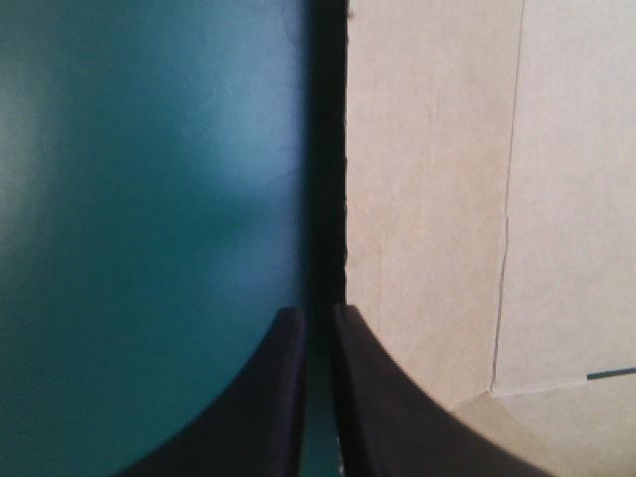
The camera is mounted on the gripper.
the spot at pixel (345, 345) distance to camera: 9.5 cm
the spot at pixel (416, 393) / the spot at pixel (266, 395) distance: 2.4 cm
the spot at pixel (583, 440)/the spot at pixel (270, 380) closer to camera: The spot at pixel (270, 380)
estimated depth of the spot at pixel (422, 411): 7.4 cm
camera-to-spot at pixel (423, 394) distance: 7.8 cm
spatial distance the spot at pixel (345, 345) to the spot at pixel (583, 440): 25.1 cm
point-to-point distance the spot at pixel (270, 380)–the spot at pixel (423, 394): 2.5 cm
